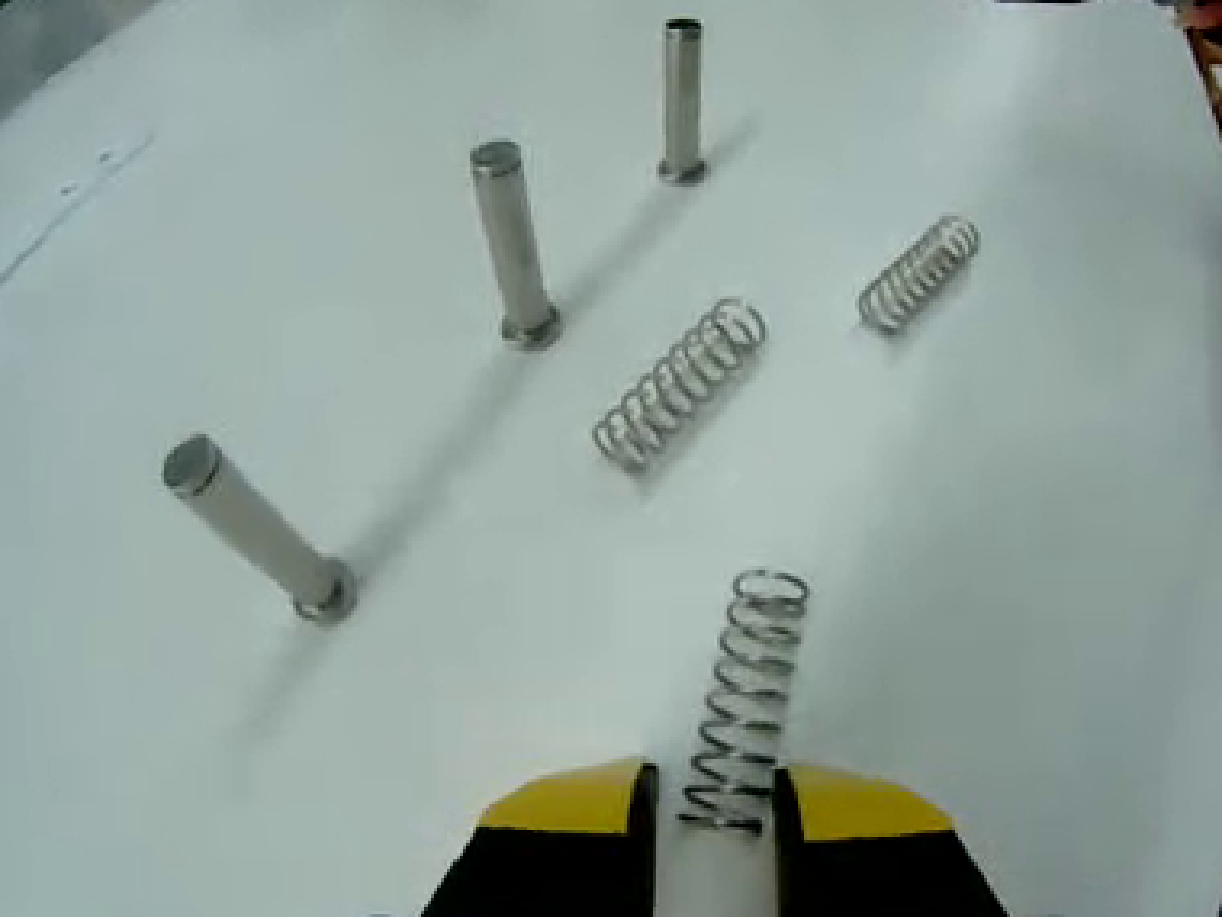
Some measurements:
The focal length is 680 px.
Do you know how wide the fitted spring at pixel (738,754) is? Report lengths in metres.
0.017
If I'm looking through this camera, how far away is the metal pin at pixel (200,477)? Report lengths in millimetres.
91
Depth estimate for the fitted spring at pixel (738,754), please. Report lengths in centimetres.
12.9
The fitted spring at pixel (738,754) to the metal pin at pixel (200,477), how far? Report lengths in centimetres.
11.2
